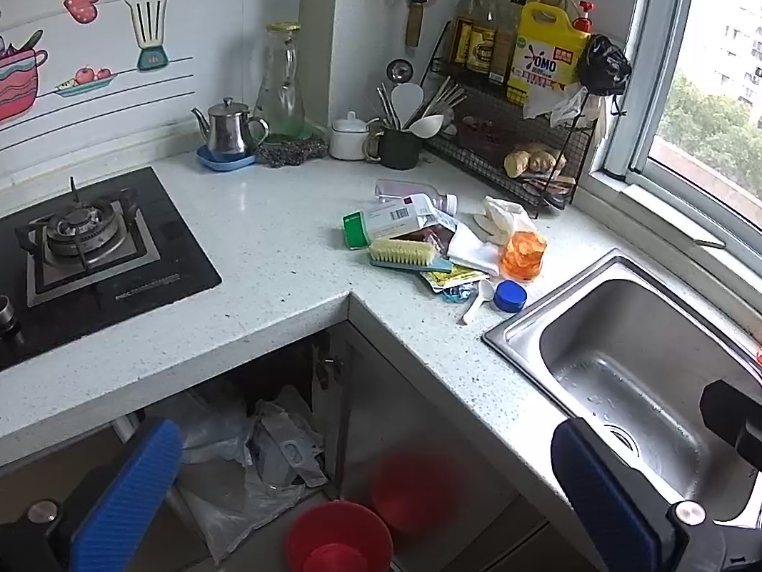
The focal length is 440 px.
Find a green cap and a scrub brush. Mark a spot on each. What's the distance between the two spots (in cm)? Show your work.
Green cap: at (353, 224), depth ≈ 61.0 cm
Scrub brush: at (389, 253), depth ≈ 57.3 cm
Offset across the image ≈ 6.5 cm
Depth offset = 61.0 - 57.3 = 3.7 cm
Distance = √(offset across the image² + depth offset²) = √(6.5² + 3.7²) = 7.5 cm
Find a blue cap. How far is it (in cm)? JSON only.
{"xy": [508, 295], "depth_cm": 53.7}
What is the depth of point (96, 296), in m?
0.48
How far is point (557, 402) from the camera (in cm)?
42.7
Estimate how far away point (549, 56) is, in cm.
64.7
